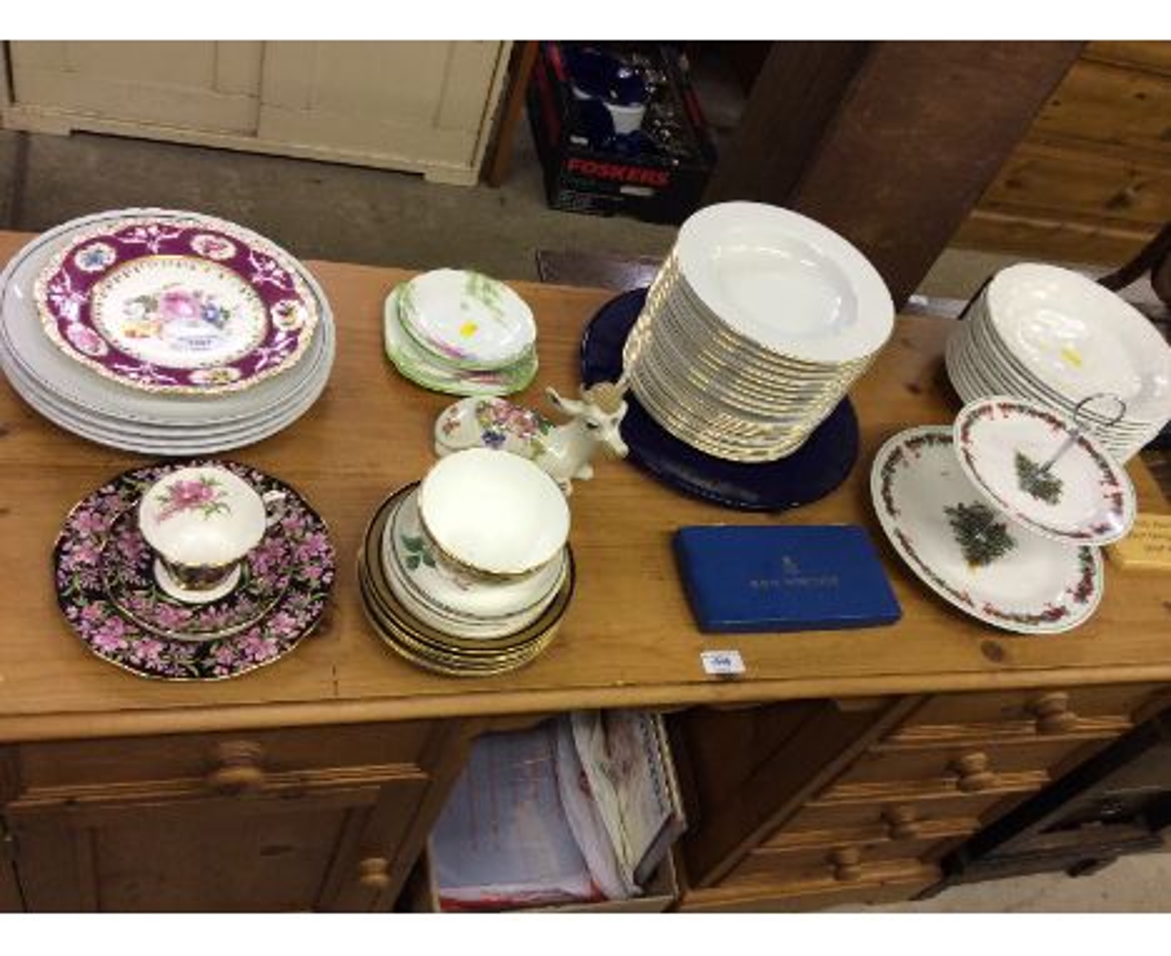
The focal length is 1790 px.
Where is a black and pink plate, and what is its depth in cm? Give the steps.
Position in the image: (178, 626)
Endpoints: (56, 579), (329, 594)
Span in the image = sqrt((329 - 56)**2 + (594 - 579)**2) = 273 px
True span ~ 19.9 cm
Depth = focal length * true span / span in the image = 1790 * 19.9 / 273 = 130.5 cm
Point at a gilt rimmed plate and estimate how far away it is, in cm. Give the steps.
Position in the image: (176, 304)
Endpoints: (33, 291), (316, 319)
Span in the image = sqrt((316 - 33)**2 + (319 - 291)**2) = 284 px
True span ~ 22.2 cm
Depth = focal length * true span / span in the image = 1790 * 22.2 / 284 = 139.9 cm
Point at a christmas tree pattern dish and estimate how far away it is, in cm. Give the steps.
Position in the image: (977, 541)
Endpoints: (874, 461), (1079, 624)
Span in the image = sqrt((1079 - 874)**2 + (624 - 461)**2) = 262 px
True span ~ 22.4 cm
Depth = focal length * true span / span in the image = 1790 * 22.4 / 262 = 153.0 cm
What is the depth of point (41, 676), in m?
1.252
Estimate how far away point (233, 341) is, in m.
1.392
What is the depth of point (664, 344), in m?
1.470
